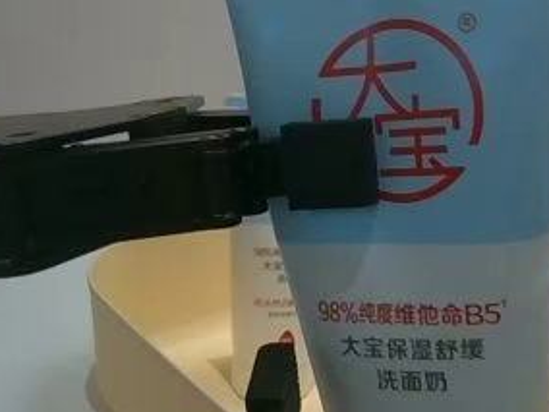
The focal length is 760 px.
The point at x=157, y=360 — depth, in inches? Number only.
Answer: 14.1
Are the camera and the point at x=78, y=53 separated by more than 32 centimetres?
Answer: yes
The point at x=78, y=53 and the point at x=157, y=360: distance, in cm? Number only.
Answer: 45.1
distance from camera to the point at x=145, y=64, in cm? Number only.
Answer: 77.9
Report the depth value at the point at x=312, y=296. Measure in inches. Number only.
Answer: 6.8
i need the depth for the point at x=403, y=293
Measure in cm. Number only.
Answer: 15.9
